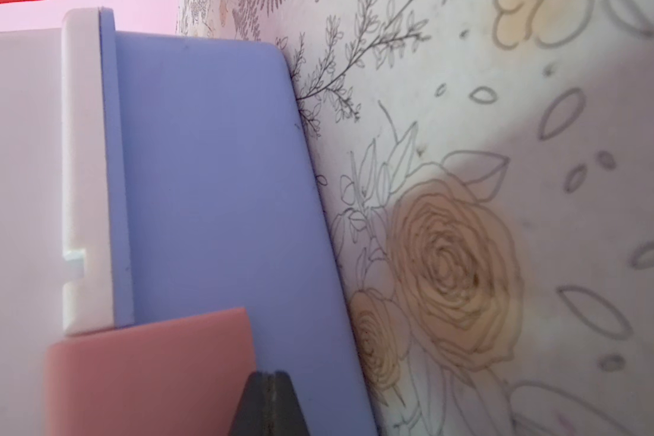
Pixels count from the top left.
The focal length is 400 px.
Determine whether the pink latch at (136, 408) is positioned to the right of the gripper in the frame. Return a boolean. False
